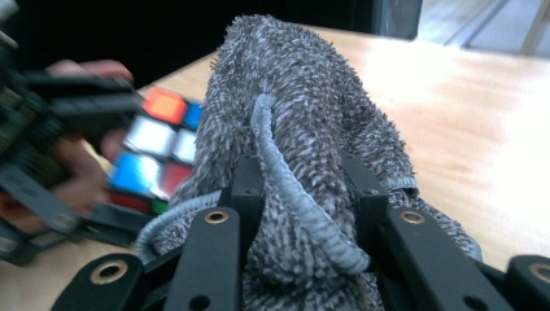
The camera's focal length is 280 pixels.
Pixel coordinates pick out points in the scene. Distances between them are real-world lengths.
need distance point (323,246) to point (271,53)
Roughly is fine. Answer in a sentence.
I get 0.08 m.
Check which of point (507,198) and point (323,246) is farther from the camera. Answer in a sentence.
Point (507,198) is more distant.
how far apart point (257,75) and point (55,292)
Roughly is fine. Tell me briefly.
Best guess: 0.24 m.
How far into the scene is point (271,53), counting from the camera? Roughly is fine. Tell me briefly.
Depth: 0.11 m.
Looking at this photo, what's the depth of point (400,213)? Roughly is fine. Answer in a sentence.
The depth is 0.07 m.
